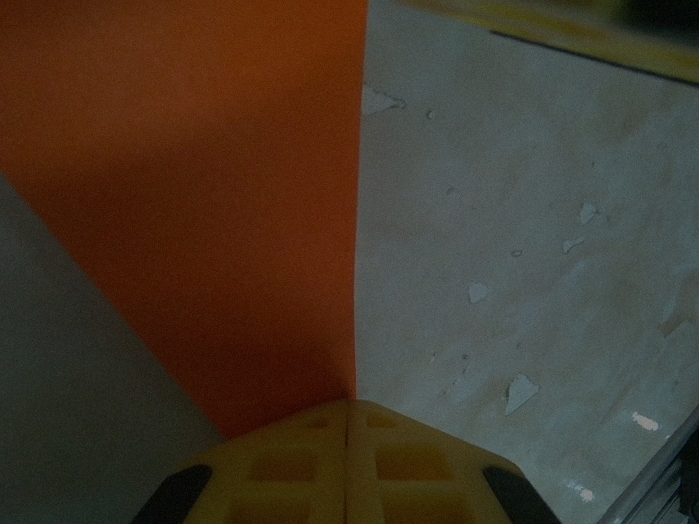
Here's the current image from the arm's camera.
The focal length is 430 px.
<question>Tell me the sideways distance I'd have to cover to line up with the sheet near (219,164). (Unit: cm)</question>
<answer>2.0cm left.</answer>
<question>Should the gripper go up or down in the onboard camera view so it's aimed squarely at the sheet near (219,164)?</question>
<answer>Up.</answer>
